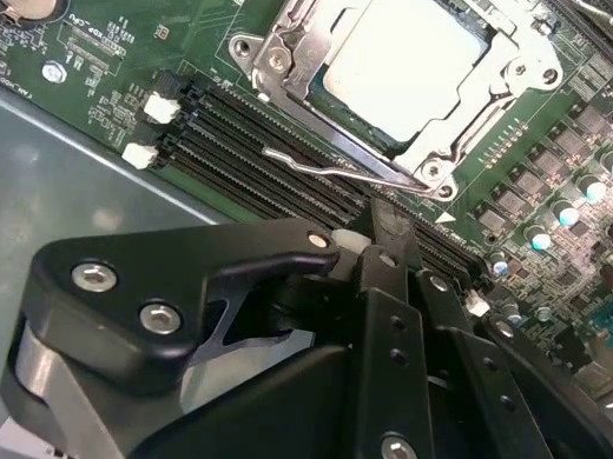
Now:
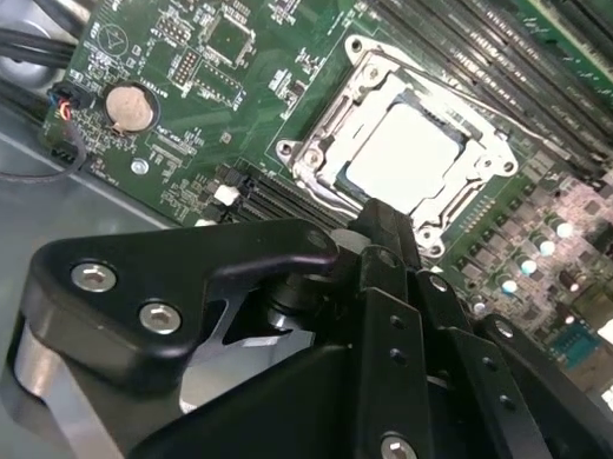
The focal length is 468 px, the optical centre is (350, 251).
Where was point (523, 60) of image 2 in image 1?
out of view
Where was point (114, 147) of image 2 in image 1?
[19, 45]
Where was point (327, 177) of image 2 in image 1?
[297, 87]
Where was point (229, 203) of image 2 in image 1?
[165, 120]
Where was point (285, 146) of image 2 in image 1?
[243, 45]
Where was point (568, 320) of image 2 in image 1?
out of view
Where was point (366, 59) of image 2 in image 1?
out of view
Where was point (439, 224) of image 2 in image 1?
[450, 156]
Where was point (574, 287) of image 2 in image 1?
out of view
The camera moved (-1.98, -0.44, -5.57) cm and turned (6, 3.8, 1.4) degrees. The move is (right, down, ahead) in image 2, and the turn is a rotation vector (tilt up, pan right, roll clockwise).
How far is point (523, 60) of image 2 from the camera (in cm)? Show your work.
Match in image 1: out of view, so can't triangulate
Depth by eye ≈ 20.9 cm
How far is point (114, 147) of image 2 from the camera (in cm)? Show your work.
Match in image 1: (19, 45)
Lens distortion: small
Corrected for the turn = (19, 45) rotated by (-6, -3.8, -1.4) degrees = (-20, 101)
Parallax in x = -20 − 114 = -134 px
Pixels from centre = -20 − 350 = -370 px
Depth = (focal length × move right − pixels from centre × move ahead) / parallax = (468 × (-1.98) − (-370) × (-5.57)) / (-134) = (-926.64 − 2060.9) / (-134) = -2987.54 / (-134) = 22.3 cm
